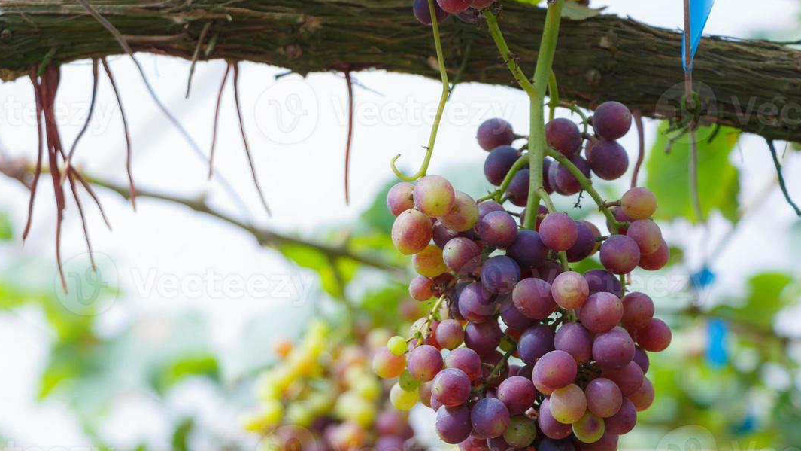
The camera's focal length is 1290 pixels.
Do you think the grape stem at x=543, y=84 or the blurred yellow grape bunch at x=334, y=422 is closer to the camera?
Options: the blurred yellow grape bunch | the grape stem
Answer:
the grape stem
